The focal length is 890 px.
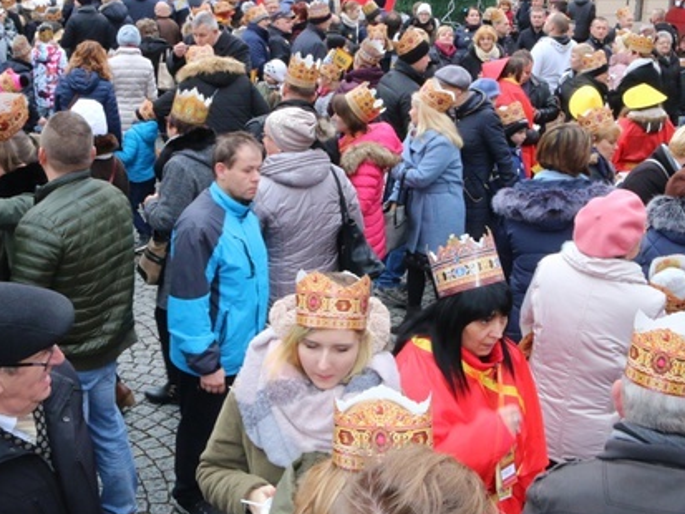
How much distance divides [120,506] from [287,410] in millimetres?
1759

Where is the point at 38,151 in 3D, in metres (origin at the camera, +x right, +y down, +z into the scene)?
(-1.54, -0.54, 4.51)

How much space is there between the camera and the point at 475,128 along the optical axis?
20.8 ft

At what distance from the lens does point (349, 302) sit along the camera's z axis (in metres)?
2.76

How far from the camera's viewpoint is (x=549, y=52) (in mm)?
10257

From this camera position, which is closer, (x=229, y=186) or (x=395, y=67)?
(x=229, y=186)

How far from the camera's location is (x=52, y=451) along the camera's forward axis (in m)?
2.51

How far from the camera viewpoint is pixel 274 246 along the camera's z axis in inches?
180

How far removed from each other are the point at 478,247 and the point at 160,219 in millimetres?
2344

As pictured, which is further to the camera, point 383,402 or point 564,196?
point 564,196

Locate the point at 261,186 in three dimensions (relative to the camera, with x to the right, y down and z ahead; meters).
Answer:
(-0.41, -0.35, 4.45)

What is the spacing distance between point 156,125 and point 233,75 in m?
0.72

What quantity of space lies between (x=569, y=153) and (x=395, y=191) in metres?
1.64

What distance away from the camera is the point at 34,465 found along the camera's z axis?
7.90 ft

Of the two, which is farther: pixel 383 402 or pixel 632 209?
pixel 632 209

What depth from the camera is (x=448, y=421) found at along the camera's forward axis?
2922mm

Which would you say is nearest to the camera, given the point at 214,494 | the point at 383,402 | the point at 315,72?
the point at 383,402

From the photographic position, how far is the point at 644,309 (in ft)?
11.8

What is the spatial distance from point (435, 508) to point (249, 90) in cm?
568

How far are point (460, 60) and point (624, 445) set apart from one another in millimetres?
7443

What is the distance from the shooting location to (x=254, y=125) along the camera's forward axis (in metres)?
6.18

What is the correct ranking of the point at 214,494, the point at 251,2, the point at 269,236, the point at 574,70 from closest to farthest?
the point at 214,494, the point at 269,236, the point at 574,70, the point at 251,2

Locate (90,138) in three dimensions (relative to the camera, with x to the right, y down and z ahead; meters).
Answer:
(-1.14, -0.54, 4.01)
